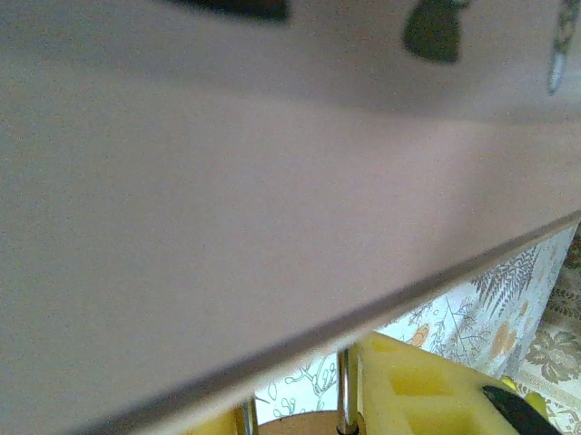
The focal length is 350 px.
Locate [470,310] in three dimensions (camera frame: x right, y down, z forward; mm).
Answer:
(139, 73, 276)

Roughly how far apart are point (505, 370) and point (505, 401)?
417 millimetres

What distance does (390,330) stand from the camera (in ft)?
0.66

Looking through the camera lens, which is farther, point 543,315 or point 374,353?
point 543,315

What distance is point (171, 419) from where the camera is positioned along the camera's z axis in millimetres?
61

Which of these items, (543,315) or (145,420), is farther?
(543,315)

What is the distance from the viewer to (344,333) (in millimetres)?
88

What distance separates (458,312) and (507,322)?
0.13m

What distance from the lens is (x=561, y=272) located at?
48.6cm

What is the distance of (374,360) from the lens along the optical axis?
0.07 metres

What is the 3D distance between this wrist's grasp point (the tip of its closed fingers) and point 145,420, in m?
0.04

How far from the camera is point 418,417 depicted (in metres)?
0.06

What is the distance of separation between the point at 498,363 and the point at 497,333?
0.182ft

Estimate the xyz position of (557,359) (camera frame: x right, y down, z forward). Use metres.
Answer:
(0.347, 0.186, 0.459)

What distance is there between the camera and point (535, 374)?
18.54 inches

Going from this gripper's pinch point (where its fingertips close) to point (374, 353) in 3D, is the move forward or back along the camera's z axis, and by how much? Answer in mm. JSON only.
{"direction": "back", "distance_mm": 18}

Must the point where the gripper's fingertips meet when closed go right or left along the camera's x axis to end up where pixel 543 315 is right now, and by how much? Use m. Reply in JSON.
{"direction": "right", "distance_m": 0.344}

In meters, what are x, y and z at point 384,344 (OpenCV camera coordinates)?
(0.021, 0.029, 0.080)

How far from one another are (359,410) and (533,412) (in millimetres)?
30

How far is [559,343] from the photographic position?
1.518 feet

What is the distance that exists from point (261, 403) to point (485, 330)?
0.812ft

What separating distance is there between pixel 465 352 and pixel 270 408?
0.21 meters

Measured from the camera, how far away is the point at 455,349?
10.85 inches
